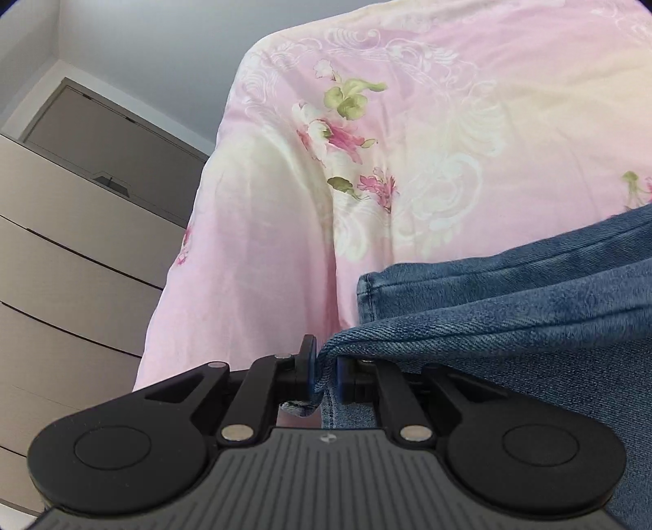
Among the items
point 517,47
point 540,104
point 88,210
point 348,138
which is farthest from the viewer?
point 88,210

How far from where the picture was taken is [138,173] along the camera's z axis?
7.282 feet

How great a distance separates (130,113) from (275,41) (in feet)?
8.436

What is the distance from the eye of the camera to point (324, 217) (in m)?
0.344

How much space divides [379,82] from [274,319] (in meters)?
0.365

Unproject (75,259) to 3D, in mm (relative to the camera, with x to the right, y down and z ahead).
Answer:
(-1439, -71, 1299)

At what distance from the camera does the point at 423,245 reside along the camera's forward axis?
0.860 ft

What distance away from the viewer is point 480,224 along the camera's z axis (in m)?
0.227

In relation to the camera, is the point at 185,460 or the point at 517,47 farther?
the point at 517,47

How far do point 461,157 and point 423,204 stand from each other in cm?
6.1

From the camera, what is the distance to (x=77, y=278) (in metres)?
1.301

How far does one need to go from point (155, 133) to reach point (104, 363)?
2.096 m

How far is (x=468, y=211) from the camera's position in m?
0.239

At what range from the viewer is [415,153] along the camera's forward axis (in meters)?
0.302

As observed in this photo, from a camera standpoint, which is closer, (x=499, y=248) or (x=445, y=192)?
(x=499, y=248)

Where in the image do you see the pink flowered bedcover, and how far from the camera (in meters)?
[408, 163], 0.305 meters

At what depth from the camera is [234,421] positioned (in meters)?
0.064

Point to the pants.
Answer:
[530,326]

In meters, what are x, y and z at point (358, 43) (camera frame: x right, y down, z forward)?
(0.054, -0.390, 0.413)
